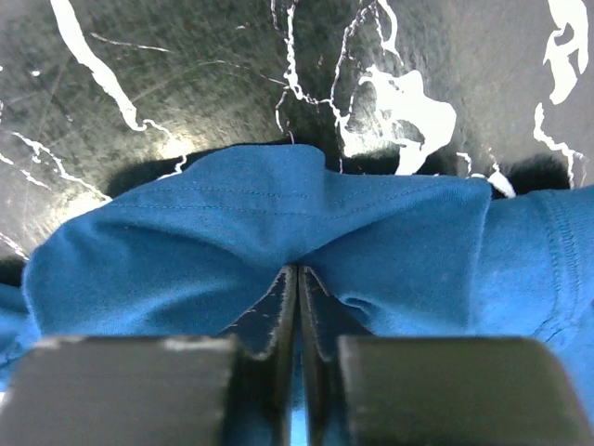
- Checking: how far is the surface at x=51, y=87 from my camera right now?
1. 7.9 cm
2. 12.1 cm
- 2
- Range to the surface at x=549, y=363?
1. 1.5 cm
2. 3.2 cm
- 2
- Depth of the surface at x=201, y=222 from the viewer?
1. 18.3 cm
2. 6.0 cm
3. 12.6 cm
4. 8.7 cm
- 3
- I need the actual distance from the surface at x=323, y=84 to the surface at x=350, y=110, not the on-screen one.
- 1.3 cm
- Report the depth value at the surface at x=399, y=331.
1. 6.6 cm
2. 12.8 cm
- 2
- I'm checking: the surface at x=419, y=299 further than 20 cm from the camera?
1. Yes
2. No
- 2
